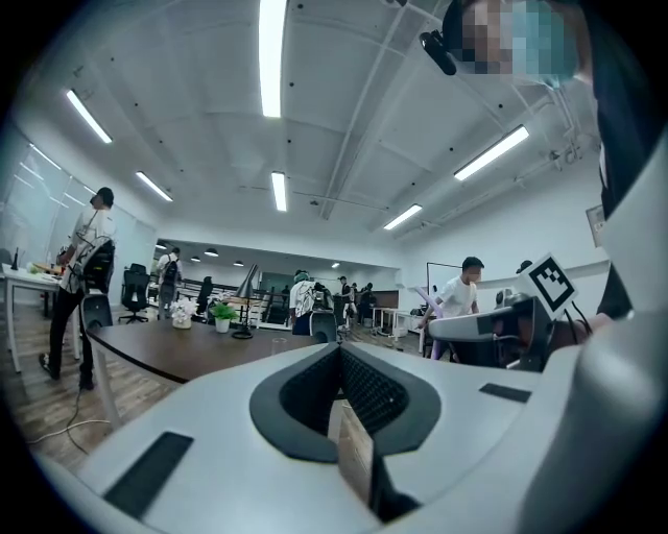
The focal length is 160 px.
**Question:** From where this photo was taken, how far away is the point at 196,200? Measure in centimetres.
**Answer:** 366.5cm

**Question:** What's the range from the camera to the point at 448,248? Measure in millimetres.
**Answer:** 3476mm

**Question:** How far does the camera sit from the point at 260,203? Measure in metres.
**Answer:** 4.166m

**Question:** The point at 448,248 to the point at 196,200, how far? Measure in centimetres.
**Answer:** 723.5cm

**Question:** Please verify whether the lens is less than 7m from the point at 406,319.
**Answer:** Yes

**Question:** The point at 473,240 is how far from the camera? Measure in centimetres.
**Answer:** 285.5cm

